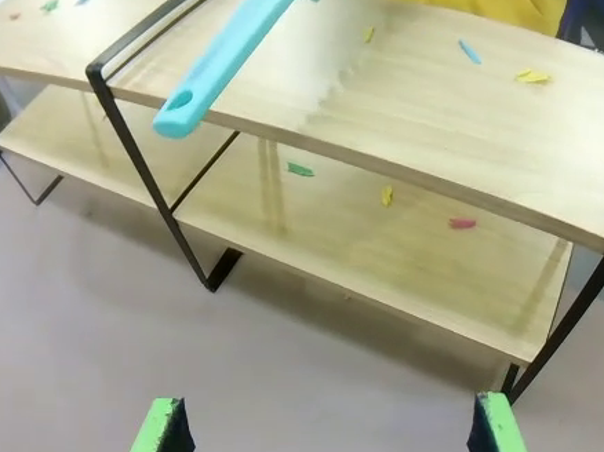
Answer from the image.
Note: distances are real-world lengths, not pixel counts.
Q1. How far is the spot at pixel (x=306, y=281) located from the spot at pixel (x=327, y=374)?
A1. 13.0 centimetres

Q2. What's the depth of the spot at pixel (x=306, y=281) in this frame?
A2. 64.7 centimetres

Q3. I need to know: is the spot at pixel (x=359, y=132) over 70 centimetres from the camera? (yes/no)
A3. no

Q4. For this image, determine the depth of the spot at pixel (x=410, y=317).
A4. 43.1 centimetres

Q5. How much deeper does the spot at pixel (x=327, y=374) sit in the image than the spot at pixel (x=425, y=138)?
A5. 26.5 centimetres

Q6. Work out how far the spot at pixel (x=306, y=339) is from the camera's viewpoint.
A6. 59.9 centimetres

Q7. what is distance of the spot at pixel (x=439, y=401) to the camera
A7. 52.8 centimetres

